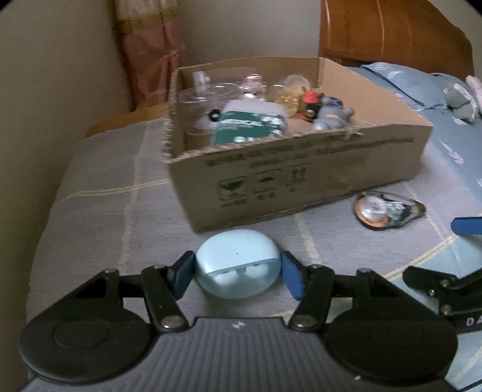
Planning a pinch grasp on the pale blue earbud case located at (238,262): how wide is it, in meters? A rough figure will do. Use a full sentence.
To fit around the pale blue earbud case located at (238,262), the fingers should spread 0.05 m.
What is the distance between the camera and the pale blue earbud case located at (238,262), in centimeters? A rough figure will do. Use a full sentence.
The camera sees the pale blue earbud case located at (238,262) at a depth of 13 cm.
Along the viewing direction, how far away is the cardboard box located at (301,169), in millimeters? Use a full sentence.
Looking through the camera, the cardboard box located at (301,169) is about 155 mm away.
